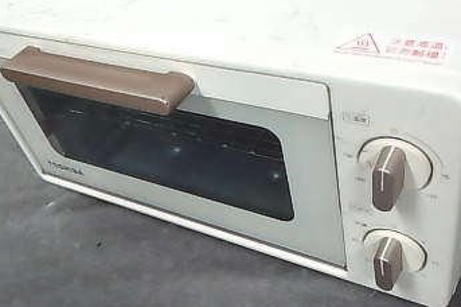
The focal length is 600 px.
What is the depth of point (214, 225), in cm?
47.2
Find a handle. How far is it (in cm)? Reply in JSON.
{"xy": [152, 92], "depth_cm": 33.6}
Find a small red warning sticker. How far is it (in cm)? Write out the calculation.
Location: (394, 47)
Opposite edges: (342, 44), (448, 52)
Apparent size = sqrt((448 - 342)^2 + (52 - 44)^2) = 106 px
Real size: about 4.8 cm
Distance from the camera = focal length * real size / apparent size = 600 * 4.8 / 106 = 27.2 cm
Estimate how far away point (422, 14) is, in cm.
29.6
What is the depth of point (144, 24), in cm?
35.8
